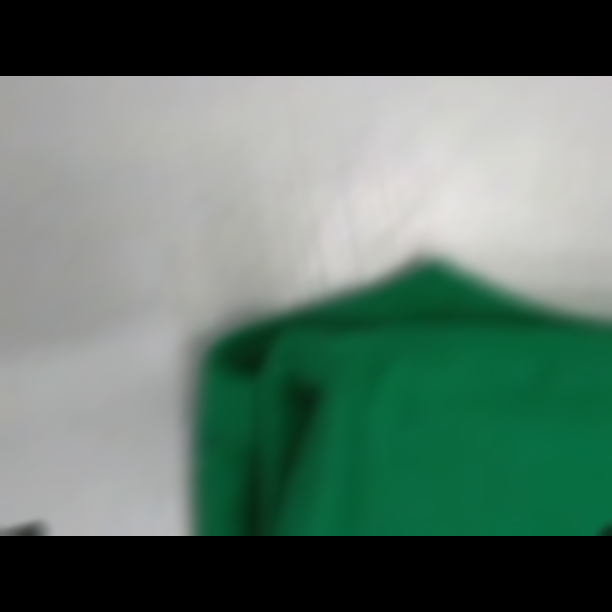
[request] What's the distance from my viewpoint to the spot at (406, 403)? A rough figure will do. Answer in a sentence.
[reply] The camera is separated from the spot at (406, 403) by 227 millimetres.
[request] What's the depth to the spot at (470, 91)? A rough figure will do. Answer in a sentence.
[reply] The distance between the lens and the spot at (470, 91) is 227 millimetres.
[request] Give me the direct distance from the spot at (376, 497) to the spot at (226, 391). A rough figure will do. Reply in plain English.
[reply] Straight-line distance, the spot at (376, 497) to the spot at (226, 391): 48 millimetres.
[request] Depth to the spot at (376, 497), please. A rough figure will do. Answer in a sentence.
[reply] The distance between the camera and the spot at (376, 497) comes out to 228 millimetres.
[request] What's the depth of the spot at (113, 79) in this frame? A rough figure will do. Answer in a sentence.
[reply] The spot at (113, 79) sits 207 millimetres from the camera.
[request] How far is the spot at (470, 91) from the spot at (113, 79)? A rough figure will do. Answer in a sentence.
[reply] The real-world distance between the spot at (470, 91) and the spot at (113, 79) is approximately 83 millimetres.
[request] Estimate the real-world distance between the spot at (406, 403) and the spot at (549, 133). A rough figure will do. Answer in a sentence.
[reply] The spot at (406, 403) and the spot at (549, 133) sit about 75 millimetres from each other.
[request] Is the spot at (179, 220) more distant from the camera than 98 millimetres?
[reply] yes
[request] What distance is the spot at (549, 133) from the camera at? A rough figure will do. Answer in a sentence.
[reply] The depth at the spot at (549, 133) is 233 millimetres.
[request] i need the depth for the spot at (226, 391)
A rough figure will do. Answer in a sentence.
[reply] From the viewpoint of this photo, the spot at (226, 391) is 215 millimetres away.
